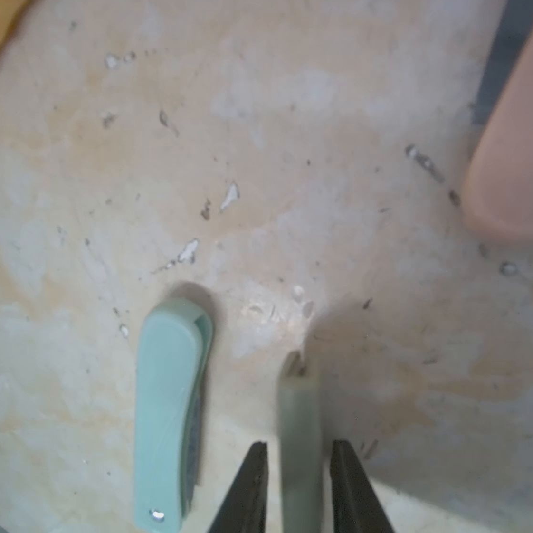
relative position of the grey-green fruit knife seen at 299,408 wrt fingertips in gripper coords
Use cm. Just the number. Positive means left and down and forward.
(0.1, -2.1, -0.5)
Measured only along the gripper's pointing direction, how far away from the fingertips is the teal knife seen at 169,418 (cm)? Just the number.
0.8
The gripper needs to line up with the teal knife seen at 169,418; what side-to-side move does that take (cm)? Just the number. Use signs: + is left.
4.3
